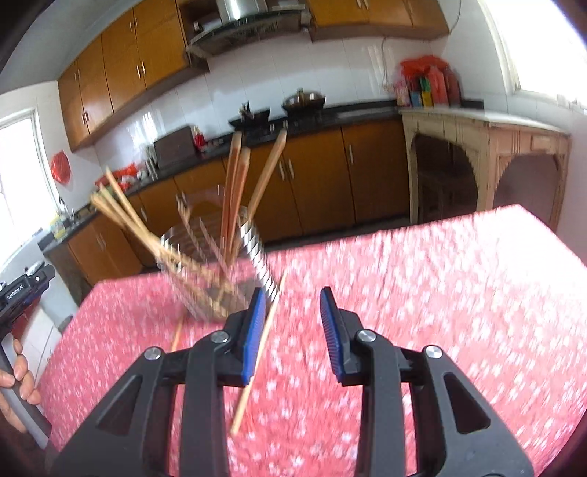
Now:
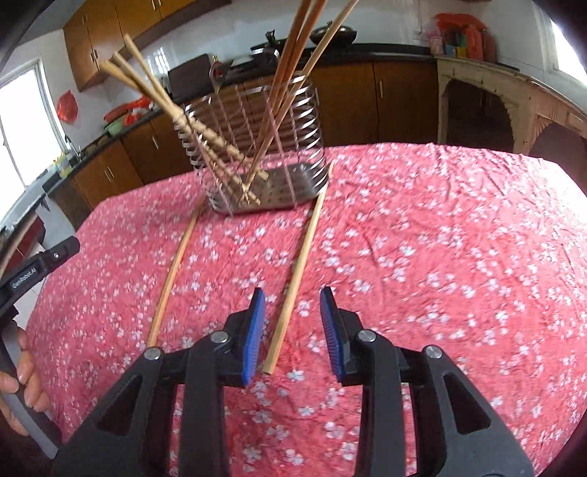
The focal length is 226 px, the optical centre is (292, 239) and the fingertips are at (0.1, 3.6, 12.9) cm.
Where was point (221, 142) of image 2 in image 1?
[194, 266]
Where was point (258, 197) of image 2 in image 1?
[227, 309]
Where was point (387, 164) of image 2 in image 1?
[332, 267]
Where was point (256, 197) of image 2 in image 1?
[225, 310]
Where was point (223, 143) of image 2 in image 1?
[195, 267]
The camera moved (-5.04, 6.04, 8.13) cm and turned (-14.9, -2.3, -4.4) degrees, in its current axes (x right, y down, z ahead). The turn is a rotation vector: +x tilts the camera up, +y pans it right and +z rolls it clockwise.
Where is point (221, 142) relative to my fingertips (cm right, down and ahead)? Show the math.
In image 1: (194, 266)
Lens distortion: too large to triangulate
Estimated depth: about 20.8 cm
Right of the camera: about -7.2 cm
Down from the camera: about -9.9 cm
From the fingertips = (right, down, depth) - fingertips = (-7.2, -9.9, 20.8) - (0.1, 3.6, 12.9) = (-7.3, -13.5, 7.9) cm
Between the fingers? no
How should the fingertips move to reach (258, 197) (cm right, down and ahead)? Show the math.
In image 1: (227, 309)
Lens distortion: too large to triangulate
Estimated depth: about 25.1 cm
Right of the camera = (x - centre x) * depth / focal length = (258 - 292) * 25.1 / 226 = -3.8 cm
Down from the camera = (y - centre y) * depth / focal length = (197 - 239) * 25.1 / 226 = -4.7 cm
From the fingertips = (right, down, depth) - fingertips = (-3.8, -4.7, 25.1) - (0.1, 3.6, 12.9) = (-3.9, -8.3, 12.2) cm
Between the fingers? no
